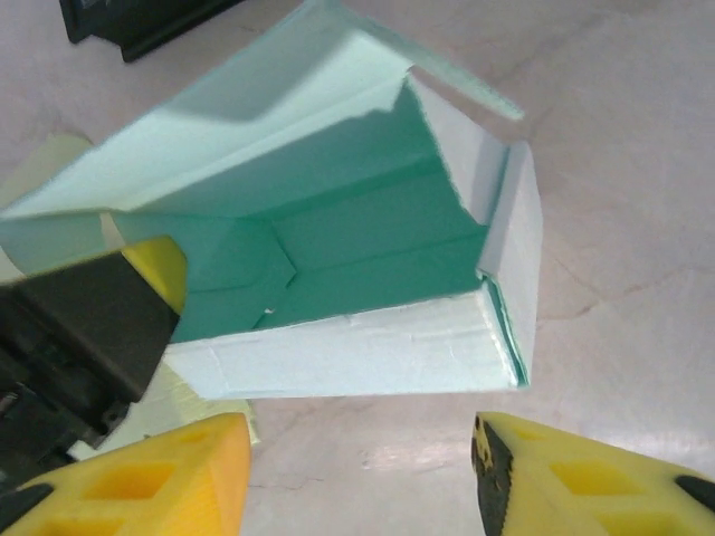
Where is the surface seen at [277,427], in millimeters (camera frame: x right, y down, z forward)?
(-51, 109, 302)

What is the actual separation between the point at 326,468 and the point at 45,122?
1.162ft

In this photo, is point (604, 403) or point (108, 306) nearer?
point (108, 306)

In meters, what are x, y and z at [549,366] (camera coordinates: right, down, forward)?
(0.102, 0.050, 0.226)

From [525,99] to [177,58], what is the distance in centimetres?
23.0

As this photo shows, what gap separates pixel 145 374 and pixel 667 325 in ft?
0.753

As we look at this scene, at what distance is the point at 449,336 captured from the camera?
128mm

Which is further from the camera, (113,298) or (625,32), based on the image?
(625,32)

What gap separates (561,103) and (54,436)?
0.801 feet

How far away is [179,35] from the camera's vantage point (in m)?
0.293

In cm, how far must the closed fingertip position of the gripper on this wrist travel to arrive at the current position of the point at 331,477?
22.2

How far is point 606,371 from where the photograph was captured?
0.709ft

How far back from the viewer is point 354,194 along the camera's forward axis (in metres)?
0.237

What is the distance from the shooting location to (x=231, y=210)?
225 millimetres

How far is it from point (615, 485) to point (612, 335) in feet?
0.557

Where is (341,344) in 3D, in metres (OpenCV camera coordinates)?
(-0.004, 0.024, 0.144)

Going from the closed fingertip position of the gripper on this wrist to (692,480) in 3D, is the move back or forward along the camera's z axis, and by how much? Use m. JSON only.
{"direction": "back", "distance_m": 0.030}

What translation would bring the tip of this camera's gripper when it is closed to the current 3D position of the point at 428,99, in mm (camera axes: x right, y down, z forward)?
(20, -83, 31)

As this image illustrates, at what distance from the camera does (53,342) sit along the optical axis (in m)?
0.149

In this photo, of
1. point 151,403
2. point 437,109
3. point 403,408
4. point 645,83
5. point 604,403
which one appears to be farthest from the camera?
point 151,403

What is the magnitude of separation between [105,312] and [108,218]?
1.96 inches

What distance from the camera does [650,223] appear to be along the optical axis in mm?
201

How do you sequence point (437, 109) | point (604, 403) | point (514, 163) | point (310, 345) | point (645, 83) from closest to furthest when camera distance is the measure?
point (437, 109) → point (310, 345) → point (514, 163) → point (645, 83) → point (604, 403)

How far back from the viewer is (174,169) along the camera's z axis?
0.151 meters

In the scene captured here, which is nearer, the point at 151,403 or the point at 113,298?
the point at 113,298

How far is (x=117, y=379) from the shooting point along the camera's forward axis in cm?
16.0

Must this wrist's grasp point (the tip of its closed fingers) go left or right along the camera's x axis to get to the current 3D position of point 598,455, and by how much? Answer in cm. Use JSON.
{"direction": "right", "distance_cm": 3.8}
